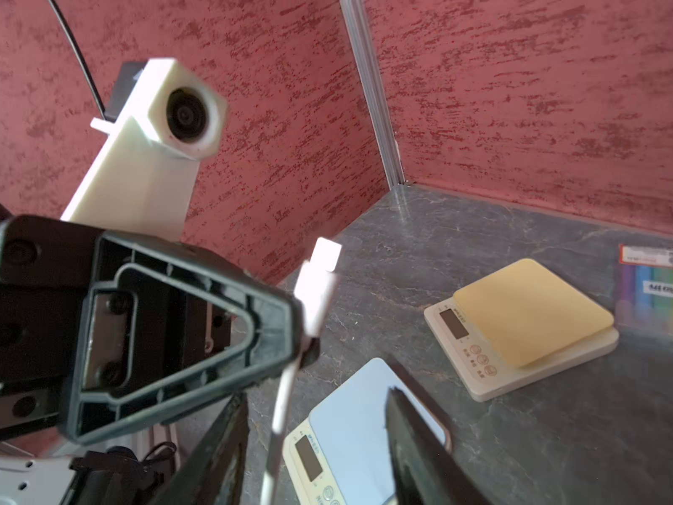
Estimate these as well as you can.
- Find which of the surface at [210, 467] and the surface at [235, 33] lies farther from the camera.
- My answer is the surface at [235, 33].
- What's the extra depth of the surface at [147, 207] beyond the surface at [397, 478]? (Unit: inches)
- Looks like 1.3 inches.
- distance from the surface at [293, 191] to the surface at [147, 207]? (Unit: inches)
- Roughly 22.0 inches in a straight line.
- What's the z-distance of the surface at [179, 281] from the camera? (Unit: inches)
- 3.5 inches or so.
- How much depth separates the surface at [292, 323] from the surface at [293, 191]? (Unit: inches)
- Around 23.2 inches, I think.
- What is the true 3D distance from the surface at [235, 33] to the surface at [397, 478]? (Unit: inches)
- approx 24.8 inches
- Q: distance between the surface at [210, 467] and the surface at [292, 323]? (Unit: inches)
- Close to 1.4 inches.
